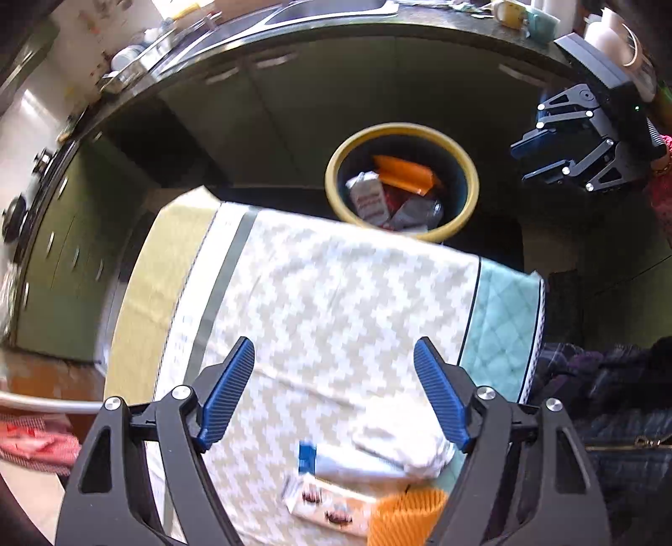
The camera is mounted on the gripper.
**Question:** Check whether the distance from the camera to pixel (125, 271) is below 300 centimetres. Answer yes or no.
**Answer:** yes

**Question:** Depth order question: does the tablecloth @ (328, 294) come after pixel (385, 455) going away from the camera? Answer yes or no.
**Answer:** yes

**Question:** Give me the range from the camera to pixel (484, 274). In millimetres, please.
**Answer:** 262 millimetres

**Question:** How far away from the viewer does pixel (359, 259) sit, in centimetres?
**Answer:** 29.8 centimetres

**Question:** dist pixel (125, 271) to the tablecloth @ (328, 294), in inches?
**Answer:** 75.6 inches

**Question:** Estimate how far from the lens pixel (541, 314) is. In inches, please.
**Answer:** 9.1 inches

